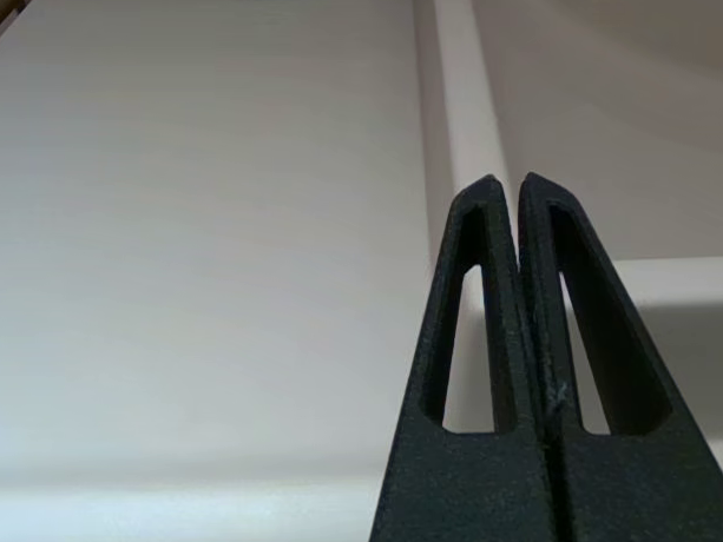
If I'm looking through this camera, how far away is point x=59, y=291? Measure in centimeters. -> 28.5
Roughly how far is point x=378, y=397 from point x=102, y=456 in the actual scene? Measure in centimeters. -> 8.1
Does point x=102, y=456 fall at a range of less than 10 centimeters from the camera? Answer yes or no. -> no
